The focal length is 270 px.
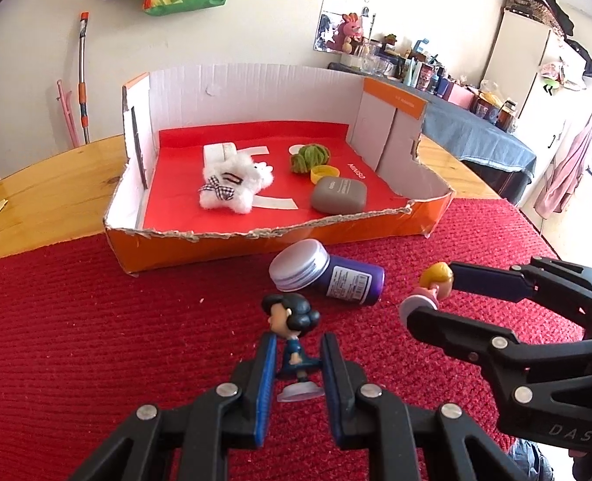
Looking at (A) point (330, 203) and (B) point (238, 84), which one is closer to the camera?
(A) point (330, 203)

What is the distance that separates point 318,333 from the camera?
0.160 metres

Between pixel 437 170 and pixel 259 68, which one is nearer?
pixel 259 68

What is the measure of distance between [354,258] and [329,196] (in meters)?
0.059

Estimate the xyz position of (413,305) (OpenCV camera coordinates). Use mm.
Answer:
(58, 31, 120)

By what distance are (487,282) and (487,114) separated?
1.616 meters

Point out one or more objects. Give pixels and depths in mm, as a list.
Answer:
- red floor [203,304]: 162 mm
- grey rounded case [338,194]: 230 mm
- red woven mat [80,341]: 125 mm
- white plush toy [232,184]: 223 mm
- green knitted ball [310,158]: 275 mm
- silver screw cap [299,266]: 164 mm

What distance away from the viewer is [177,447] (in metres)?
0.059

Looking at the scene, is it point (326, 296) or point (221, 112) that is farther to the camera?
point (221, 112)

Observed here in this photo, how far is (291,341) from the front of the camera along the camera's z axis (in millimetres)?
114

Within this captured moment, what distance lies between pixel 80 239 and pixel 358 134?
1.188 feet

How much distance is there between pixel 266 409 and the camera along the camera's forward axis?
0.075 metres

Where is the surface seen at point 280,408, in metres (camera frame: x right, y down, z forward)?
(-0.009, 0.089, 0.122)

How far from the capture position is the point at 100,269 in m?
0.167

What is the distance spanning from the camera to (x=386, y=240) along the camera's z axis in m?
0.232

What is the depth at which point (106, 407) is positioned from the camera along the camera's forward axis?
0.101m

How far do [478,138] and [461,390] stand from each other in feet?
3.723

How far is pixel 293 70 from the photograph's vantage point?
0.293 m
